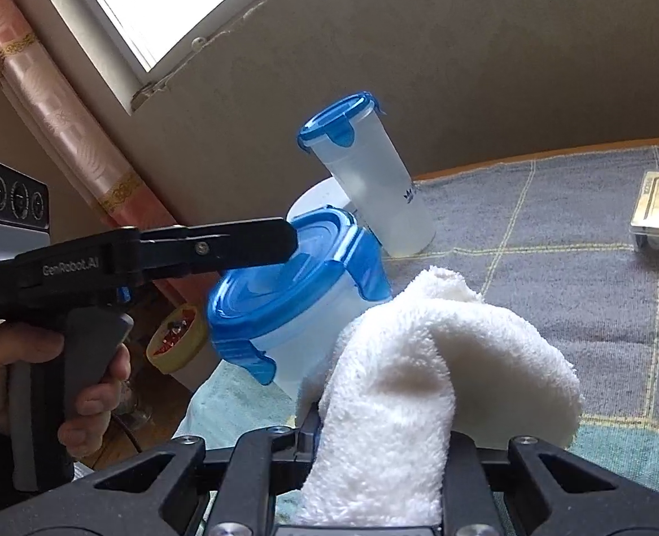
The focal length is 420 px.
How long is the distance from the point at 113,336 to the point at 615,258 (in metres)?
0.352

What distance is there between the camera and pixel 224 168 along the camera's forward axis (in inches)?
43.50

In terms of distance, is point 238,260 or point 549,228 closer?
point 238,260

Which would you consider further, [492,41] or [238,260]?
[492,41]

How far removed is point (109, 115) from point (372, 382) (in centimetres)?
140.4

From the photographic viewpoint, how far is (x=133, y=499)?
6.0cm

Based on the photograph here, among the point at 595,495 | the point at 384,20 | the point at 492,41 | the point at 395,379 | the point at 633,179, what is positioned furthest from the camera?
the point at 384,20

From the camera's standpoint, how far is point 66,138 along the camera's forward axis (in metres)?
1.126

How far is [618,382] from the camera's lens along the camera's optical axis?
20.4cm

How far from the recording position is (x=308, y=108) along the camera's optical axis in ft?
2.758

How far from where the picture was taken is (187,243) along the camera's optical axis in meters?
0.149

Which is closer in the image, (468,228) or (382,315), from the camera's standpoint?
(382,315)

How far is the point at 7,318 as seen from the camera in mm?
170

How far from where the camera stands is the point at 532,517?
2.43 inches

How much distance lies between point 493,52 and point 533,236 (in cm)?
39.7

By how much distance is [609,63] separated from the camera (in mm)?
479

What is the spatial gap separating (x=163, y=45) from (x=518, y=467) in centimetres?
130.1

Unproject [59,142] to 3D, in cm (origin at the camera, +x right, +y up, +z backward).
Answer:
(-87.9, 42.9, -112.6)

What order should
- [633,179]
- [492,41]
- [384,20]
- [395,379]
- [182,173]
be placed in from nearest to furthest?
1. [395,379]
2. [633,179]
3. [492,41]
4. [384,20]
5. [182,173]

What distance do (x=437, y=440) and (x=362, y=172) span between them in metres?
0.329

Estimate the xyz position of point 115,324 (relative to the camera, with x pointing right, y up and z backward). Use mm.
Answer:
(-118, -28, -209)

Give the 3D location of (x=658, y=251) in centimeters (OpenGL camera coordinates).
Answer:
(25.3, 2.1, -25.5)

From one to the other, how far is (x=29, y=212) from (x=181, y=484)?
9.41 inches
